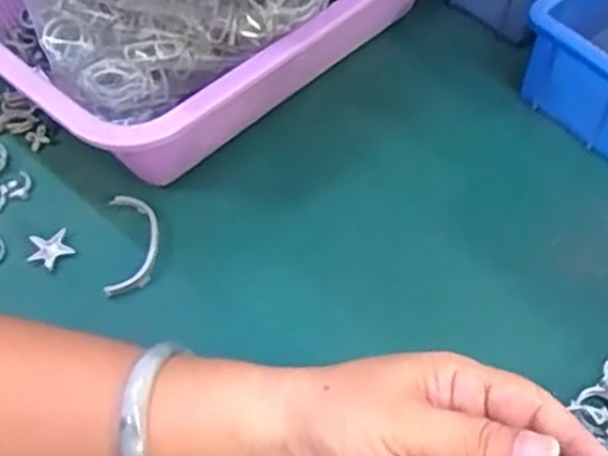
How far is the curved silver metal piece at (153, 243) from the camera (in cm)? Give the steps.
Edge pixels: (129, 195), (122, 294)
Actual size ≈ 5.7 cm
Size in the image = √((129 − 122)² + (294 − 195)²) = 99 px
Focal length ≈ 720 px
Distance = focal length × actual size / size in the image = 720 × 5.7 / 99 = 41.5 cm
